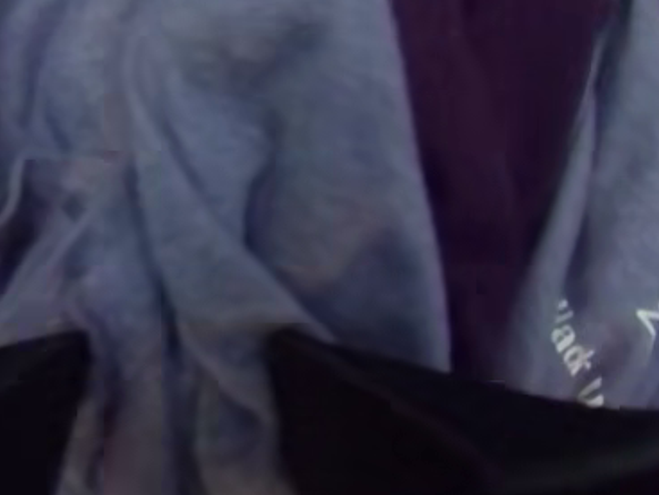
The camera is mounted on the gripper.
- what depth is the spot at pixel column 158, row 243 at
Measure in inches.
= 3.9
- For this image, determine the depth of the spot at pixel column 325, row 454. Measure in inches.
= 3.4
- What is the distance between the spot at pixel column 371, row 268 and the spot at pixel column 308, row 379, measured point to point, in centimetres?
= 2.3
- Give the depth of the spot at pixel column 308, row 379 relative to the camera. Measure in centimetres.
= 8.9
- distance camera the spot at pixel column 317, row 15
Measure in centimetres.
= 10.1
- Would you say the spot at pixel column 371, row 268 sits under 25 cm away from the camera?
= Yes
